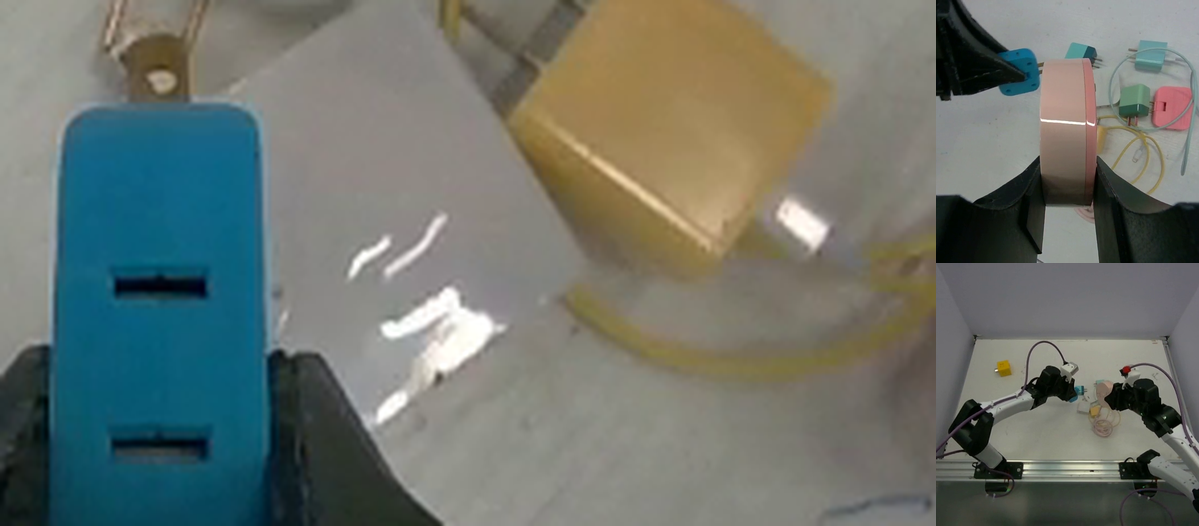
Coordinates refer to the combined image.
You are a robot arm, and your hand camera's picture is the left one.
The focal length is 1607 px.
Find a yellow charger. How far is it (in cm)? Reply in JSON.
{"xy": [671, 96], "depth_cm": 25.7}
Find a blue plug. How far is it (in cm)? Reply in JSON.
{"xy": [165, 240], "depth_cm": 12.4}
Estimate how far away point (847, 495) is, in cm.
28.9
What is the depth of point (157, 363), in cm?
11.9
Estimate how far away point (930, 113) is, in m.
0.31
